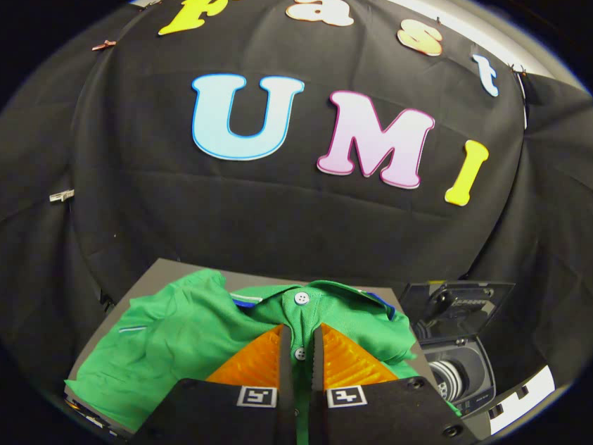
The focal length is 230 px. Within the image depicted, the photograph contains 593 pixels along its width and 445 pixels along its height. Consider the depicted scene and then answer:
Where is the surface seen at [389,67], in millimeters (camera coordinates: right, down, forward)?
(283, -566, 500)

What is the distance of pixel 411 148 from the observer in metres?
0.63

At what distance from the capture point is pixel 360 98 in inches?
21.80

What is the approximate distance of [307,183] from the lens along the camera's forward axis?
67.0 cm

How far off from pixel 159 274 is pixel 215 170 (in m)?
0.39

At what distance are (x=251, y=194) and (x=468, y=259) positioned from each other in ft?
3.40

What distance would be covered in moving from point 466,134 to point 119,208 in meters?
1.31

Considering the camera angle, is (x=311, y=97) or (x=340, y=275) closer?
(x=311, y=97)

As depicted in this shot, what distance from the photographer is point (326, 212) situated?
0.72 m

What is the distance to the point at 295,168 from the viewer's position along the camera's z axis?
64.6cm

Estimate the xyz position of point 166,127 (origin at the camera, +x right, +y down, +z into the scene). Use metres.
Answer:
(-0.393, -0.331, 0.538)

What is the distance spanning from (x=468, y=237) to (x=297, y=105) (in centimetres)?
92.9

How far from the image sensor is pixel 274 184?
0.67 meters

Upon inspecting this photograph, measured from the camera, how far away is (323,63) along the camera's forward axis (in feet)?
1.63

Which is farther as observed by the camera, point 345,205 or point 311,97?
point 345,205

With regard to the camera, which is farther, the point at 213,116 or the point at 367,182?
the point at 367,182

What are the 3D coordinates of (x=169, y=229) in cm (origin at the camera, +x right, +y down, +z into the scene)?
(-44.3, 2.6, 69.8)

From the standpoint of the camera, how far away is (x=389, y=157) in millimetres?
645

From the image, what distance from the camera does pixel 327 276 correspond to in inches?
33.05

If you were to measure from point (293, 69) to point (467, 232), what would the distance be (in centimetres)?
98.2

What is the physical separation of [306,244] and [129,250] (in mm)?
713
